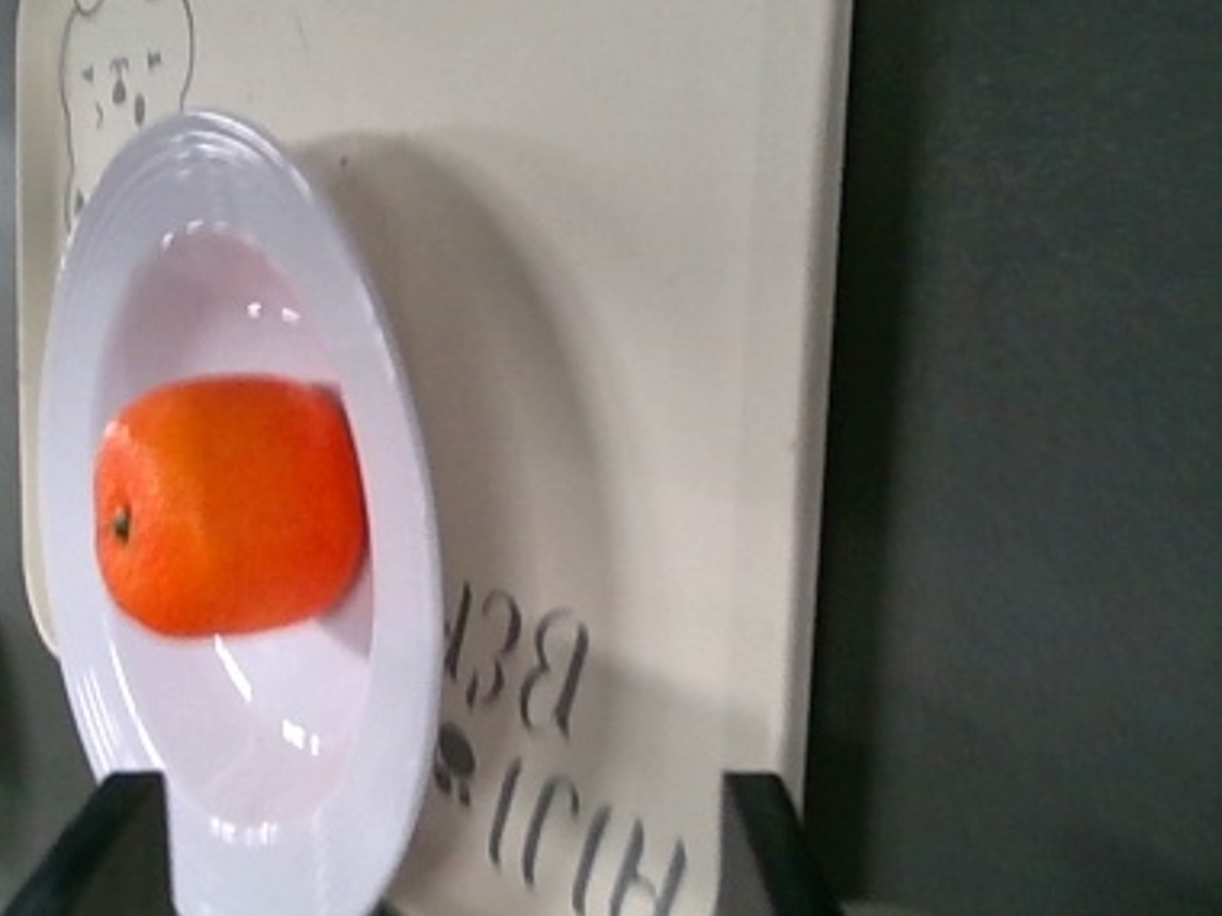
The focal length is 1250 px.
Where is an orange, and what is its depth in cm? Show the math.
Pixel: (229, 509)
Endpoints: (218, 376), (239, 635)
Apparent span = sqrt((239 - 218)**2 + (635 - 376)**2) = 260 px
True span ~ 6.4 cm
Depth = focal length * true span / apparent span = 1250 * 6.4 / 260 = 30.8 cm
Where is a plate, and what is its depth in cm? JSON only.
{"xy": [303, 879], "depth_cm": 30.4}
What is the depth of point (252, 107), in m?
0.367
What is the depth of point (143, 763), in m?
0.400
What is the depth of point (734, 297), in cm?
23.0
